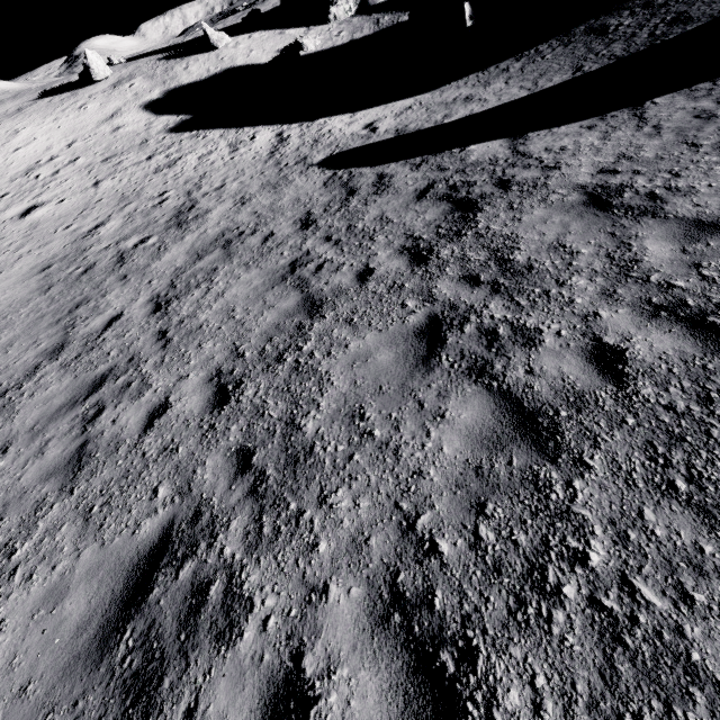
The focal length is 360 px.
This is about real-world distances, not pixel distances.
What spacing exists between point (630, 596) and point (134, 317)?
29.8 ft

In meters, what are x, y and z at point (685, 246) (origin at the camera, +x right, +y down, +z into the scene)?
(4.23, -1.47, 4.67)

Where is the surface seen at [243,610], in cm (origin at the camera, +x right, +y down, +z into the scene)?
(-97, 208, 299)

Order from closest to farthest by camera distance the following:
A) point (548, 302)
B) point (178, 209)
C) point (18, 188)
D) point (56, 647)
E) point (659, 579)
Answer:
point (659, 579) → point (56, 647) → point (548, 302) → point (178, 209) → point (18, 188)

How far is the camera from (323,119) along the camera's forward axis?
1850 cm

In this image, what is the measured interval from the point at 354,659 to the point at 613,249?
18.9ft

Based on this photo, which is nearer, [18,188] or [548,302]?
[548,302]

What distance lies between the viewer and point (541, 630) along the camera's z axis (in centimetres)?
235

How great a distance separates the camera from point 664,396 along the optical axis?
3260mm

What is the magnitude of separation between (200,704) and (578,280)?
5832 mm

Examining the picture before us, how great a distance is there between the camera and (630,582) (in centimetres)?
238

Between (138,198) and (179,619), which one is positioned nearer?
(179,619)

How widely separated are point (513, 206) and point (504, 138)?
192 inches

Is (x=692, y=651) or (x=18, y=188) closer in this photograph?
(x=692, y=651)

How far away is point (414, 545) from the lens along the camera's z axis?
2.96m

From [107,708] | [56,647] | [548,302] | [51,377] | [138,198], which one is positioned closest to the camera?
[107,708]

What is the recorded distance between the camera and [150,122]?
22.2 meters

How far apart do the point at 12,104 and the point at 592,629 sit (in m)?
45.0

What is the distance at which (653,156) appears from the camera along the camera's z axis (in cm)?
685

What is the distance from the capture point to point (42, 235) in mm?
13633

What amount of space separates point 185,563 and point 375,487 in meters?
1.97

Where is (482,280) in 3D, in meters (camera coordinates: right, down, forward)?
(1.85, -1.20, 5.46)

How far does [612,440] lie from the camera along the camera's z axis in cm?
310
